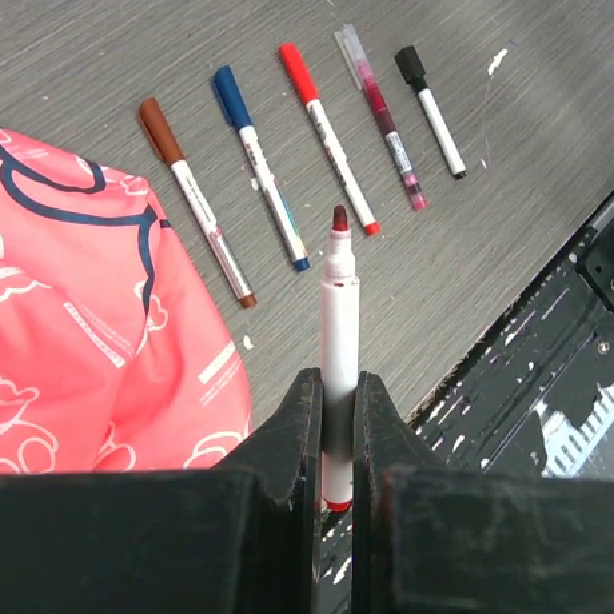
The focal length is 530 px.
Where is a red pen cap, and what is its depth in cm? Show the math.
Pixel: (292, 60)
Opposite edges: (285, 45), (311, 100)
Size in pixels = sqrt((311 - 285)^2 + (100 - 45)^2) = 61 px
Actual size: about 4.1 cm
Depth = focal length * actual size / size in pixels = 530 * 4.1 / 61 = 35.6 cm
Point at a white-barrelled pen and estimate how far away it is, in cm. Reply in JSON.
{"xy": [339, 283], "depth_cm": 11.7}
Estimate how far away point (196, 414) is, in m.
0.283
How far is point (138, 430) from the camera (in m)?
0.275
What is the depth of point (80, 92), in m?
0.313
